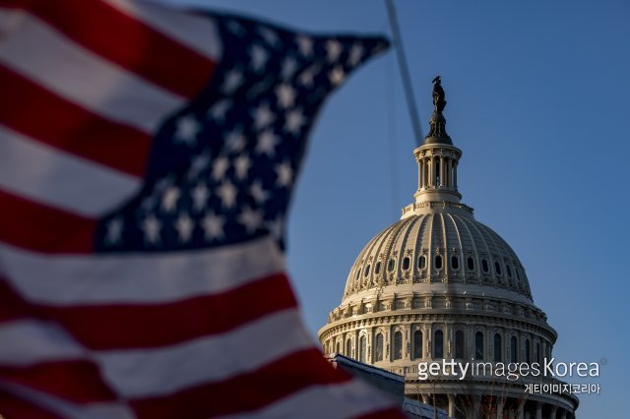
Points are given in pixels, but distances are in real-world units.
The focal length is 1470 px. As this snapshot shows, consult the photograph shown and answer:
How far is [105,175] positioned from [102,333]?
3.74 ft

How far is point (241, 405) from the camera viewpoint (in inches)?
443

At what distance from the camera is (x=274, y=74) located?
11398mm

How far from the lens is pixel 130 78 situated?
1074 cm

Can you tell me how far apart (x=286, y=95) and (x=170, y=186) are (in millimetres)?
1285

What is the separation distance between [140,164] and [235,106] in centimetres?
101

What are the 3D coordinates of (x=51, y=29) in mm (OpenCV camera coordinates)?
(-1873, -1278, 10430)

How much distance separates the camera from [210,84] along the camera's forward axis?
11.0 m

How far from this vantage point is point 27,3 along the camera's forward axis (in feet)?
33.7

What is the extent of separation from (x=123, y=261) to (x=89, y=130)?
0.98 meters

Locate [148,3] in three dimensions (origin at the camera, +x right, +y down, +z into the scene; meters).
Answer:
(-1.24, -1.53, 10.89)

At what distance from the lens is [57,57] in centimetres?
1045

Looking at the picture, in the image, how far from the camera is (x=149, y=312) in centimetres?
1074

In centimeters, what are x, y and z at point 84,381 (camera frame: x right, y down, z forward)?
(-167, 124, 1058)

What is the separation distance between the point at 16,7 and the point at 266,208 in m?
2.66

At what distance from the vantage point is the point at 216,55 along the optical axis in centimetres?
1105

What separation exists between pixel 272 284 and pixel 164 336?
116 centimetres

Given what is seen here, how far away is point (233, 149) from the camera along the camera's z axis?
11336 millimetres
